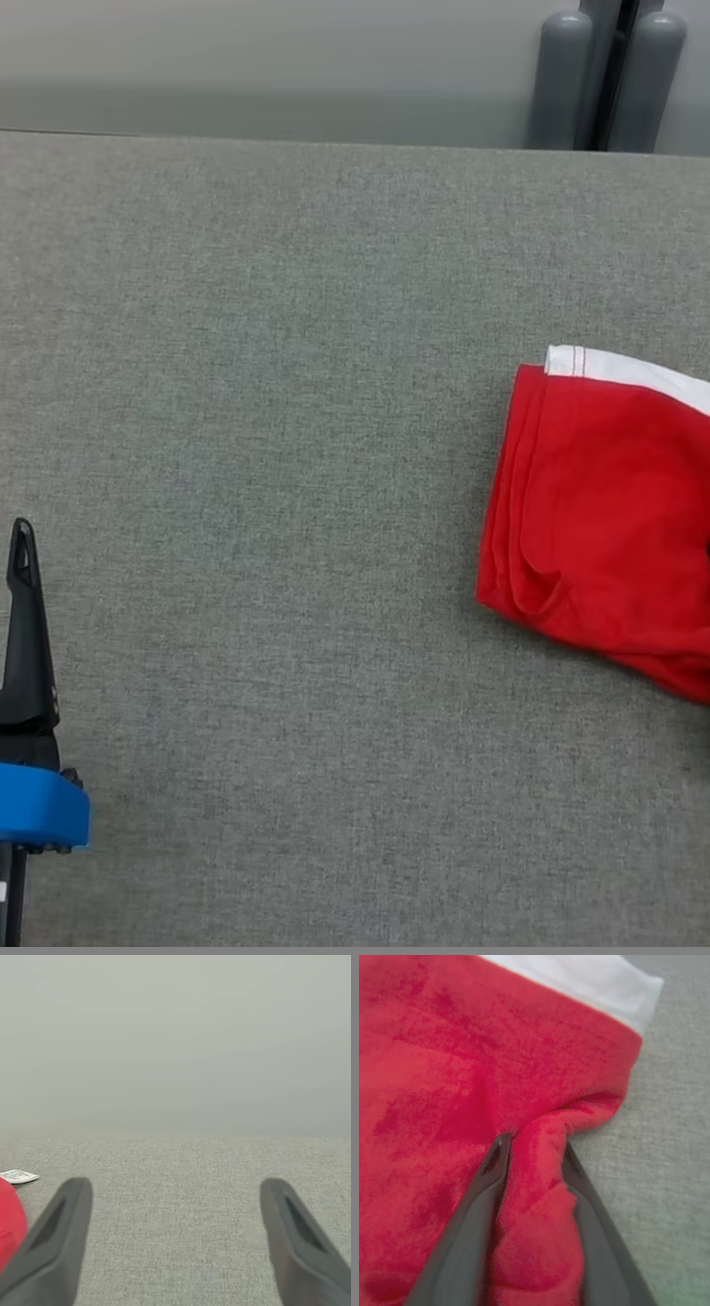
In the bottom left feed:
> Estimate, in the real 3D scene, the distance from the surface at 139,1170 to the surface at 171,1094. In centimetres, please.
Straight line: 35.9 centimetres.
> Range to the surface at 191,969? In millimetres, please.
Around 605 millimetres.
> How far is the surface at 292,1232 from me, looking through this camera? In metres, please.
The surface at 292,1232 sits about 0.085 metres away.
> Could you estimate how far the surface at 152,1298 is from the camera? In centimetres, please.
Roughly 21.9 centimetres from the viewpoint.
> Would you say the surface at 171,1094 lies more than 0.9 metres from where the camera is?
no
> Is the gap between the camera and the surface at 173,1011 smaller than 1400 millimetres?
yes
